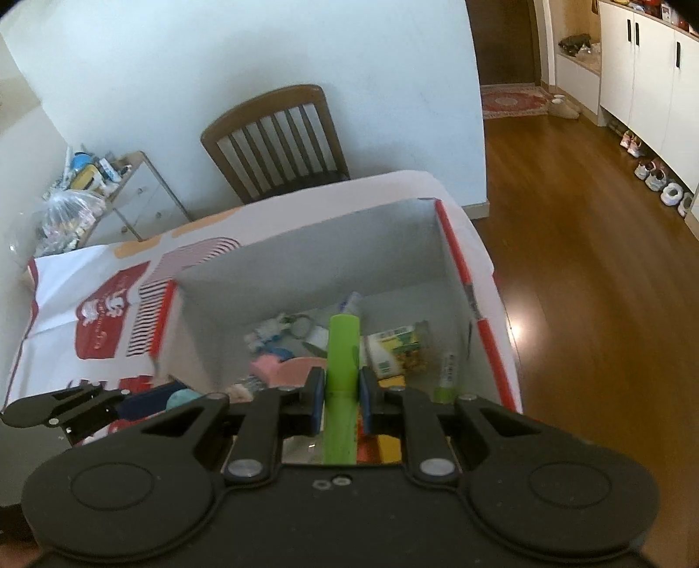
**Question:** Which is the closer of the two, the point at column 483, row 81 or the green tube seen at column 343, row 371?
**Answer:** green tube seen at column 343, row 371

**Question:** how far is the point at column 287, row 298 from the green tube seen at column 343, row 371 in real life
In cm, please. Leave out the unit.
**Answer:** 22.3

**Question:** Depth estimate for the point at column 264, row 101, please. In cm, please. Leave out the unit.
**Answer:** 92.2

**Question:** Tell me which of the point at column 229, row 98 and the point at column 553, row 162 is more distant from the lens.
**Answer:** point at column 553, row 162

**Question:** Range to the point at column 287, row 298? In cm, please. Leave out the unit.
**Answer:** 35.2

